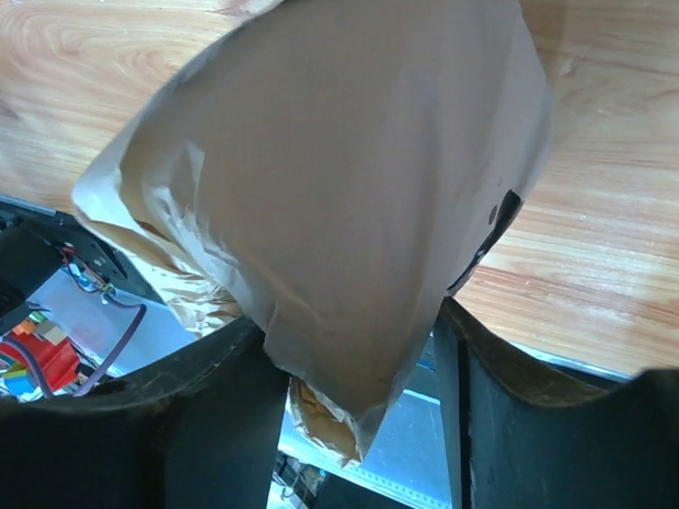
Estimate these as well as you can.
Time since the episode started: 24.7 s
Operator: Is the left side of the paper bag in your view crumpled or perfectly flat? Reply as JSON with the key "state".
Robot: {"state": "crumpled"}
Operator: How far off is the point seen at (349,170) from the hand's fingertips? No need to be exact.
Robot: 0.06 meters
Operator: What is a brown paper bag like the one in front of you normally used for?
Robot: Carrying or packing items
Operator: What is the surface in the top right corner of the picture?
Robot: It is a light surface with a wood-grain pattern.
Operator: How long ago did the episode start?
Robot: 24.7 s
